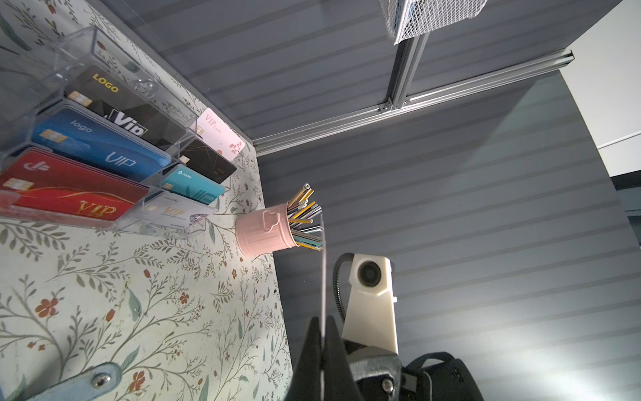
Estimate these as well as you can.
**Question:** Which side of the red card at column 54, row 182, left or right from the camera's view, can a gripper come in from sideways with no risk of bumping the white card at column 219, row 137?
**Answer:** left

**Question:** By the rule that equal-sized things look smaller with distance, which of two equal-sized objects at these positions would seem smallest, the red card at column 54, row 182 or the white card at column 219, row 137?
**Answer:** the white card

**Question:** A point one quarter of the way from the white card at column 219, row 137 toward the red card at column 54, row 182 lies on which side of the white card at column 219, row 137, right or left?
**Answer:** left

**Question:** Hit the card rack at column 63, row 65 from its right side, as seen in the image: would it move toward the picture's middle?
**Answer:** no

